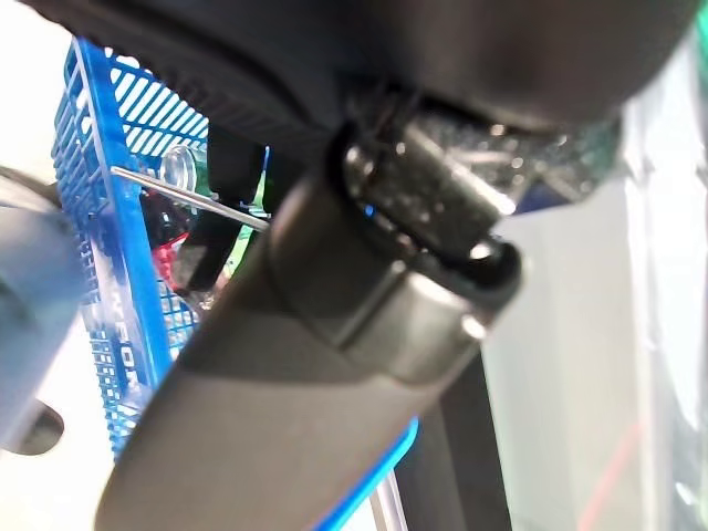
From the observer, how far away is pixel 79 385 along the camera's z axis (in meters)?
0.452

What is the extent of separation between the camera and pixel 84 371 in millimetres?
454
